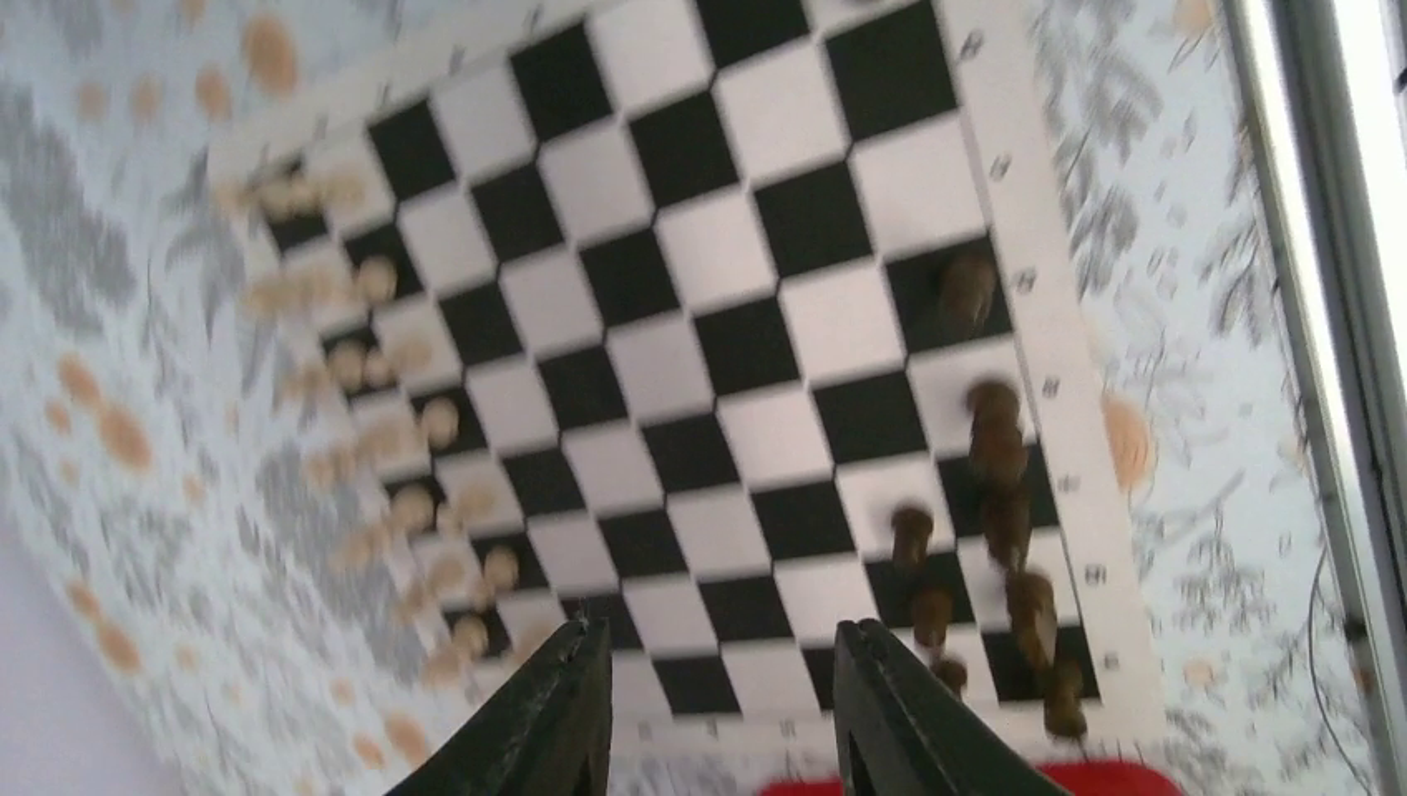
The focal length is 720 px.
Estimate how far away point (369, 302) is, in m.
0.32
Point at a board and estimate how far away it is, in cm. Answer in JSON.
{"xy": [681, 186], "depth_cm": 25.9}
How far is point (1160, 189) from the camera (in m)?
0.21
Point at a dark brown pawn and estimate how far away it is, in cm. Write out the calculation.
Position in the image: (911, 521)
Endpoints: (912, 504), (912, 569)
Size in pixels = 569 - 504 = 65 px
True size ≈ 2.4 cm
Distance = focal length · true size / size in pixels = 720 · 2.4 / 65 = 26.6 cm
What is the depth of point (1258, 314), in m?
0.22
